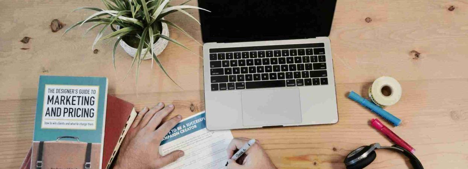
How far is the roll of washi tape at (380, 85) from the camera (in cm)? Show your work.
Opposite edges: (368, 91), (402, 91)
Physical span across the view ≈ 8.5 cm
Span in the image = 402 − 368 = 34 px
Focal length ≈ 350 px
Distance = focal length × physical span ÷ span in the image = 350 × 8.5 ÷ 34 = 87.5 cm
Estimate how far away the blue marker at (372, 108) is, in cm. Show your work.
Opposite edges: (348, 92), (400, 124)
Physical span across the view ≈ 15.6 cm
Span in the image = √((400 − 348)² + (124 − 92)²) = 61 px
Distance = focal length × physical span ÷ span in the image = 350 × 15.6 ÷ 61 = 89.5 cm
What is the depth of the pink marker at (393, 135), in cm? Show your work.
Opposite edges: (370, 119), (412, 153)
Physical span across the view ≈ 13.6 cm
Span in the image = √((412 − 370)² + (153 − 119)²) = 54 px
Distance = focal length × physical span ÷ span in the image = 350 × 13.6 ÷ 54 = 88.1 cm
